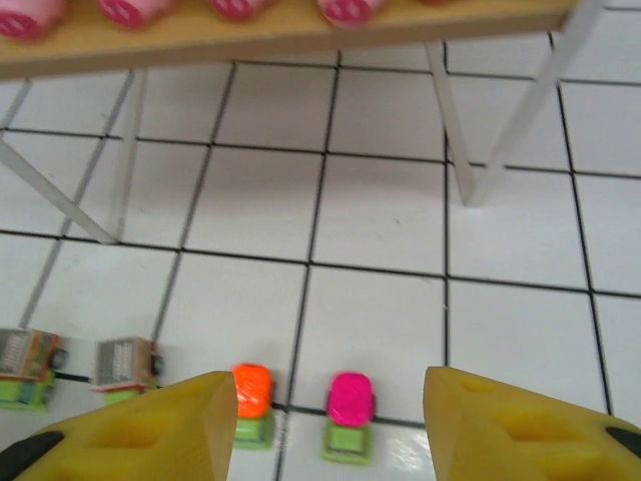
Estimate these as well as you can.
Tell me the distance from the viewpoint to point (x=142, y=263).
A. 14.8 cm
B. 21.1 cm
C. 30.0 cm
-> C
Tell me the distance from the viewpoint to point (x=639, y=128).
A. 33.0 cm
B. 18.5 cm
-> A
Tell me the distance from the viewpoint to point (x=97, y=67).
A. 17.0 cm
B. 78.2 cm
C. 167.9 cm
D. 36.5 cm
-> A
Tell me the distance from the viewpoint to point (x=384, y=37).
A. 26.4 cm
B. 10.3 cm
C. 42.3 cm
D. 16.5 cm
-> D
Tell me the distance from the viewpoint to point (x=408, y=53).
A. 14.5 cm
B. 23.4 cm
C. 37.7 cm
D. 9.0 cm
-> C
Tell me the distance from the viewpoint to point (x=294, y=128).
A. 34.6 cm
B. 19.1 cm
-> A
